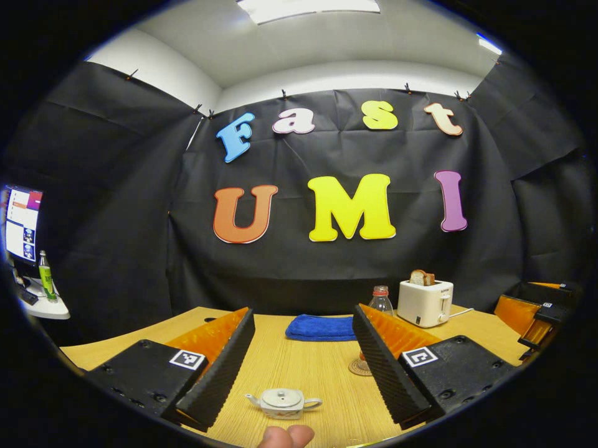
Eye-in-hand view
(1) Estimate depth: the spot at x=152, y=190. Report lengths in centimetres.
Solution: 69.0 cm
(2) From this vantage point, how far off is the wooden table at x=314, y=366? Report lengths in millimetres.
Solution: 313 mm
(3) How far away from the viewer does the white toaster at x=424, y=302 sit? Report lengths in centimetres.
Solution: 42.9 cm
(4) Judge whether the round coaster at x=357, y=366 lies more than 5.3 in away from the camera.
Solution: yes
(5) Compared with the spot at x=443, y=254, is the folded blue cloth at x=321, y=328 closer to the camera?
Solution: yes
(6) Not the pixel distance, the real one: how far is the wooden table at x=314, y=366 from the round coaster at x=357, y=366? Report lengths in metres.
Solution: 0.093 m
